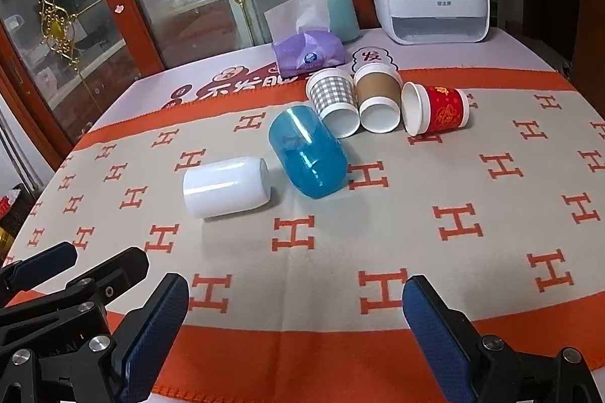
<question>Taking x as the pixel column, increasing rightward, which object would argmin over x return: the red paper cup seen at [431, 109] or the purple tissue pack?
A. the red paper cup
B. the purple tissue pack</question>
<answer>B</answer>
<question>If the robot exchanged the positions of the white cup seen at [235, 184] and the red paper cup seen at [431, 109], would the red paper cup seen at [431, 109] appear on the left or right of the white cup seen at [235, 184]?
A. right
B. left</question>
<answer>B</answer>
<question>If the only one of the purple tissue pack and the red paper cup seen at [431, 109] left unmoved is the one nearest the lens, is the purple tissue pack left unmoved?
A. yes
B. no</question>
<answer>B</answer>
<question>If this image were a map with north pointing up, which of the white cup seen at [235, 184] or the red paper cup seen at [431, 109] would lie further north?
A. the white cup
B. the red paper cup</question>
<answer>B</answer>
